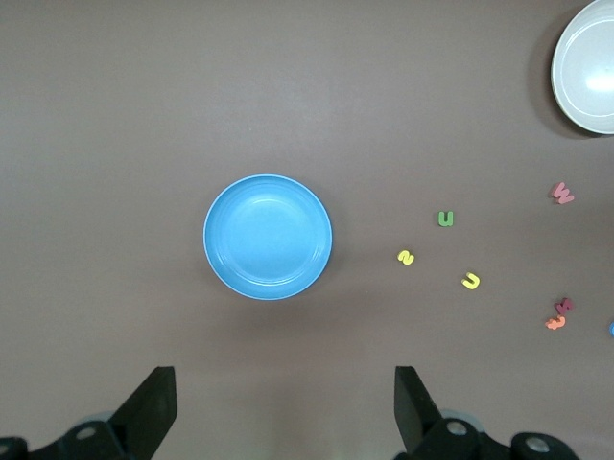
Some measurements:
For grasp planning: is the width of the bare blue plate at <267, 237> more than 10 cm?
Options: No | Yes

Yes

From the camera's view, does the bare blue plate at <267, 237> sit to the right or to the left of the cream-white plate at <587, 67>?
Options: left | right

left

Relative to where the cream-white plate at <587, 67> is in the frame, is the bare blue plate at <267, 237> up or down?
Options: down | up

down

